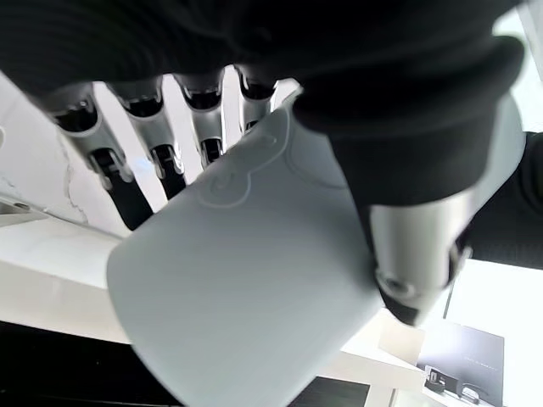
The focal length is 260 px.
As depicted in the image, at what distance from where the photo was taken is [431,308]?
106 millimetres

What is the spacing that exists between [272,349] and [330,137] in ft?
0.254

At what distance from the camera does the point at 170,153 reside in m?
0.151

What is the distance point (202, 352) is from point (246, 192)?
6.0cm

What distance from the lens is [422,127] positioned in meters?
0.050

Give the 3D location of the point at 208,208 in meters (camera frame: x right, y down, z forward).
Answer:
(-0.027, -0.005, 0.103)

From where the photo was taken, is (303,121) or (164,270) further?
(164,270)

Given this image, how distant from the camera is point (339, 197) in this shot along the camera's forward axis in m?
0.104

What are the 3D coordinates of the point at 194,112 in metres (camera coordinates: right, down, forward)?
(-0.048, -0.062, 0.151)

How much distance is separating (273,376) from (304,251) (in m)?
0.048

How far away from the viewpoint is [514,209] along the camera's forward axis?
0.135 m

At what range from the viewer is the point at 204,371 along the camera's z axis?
0.094 metres

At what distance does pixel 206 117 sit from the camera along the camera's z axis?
0.497 feet

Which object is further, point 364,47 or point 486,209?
point 486,209

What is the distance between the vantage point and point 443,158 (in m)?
0.057

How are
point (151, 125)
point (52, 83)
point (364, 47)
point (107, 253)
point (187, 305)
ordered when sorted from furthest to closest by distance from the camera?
point (107, 253) → point (151, 125) → point (187, 305) → point (52, 83) → point (364, 47)

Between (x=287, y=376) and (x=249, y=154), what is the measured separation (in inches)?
3.44
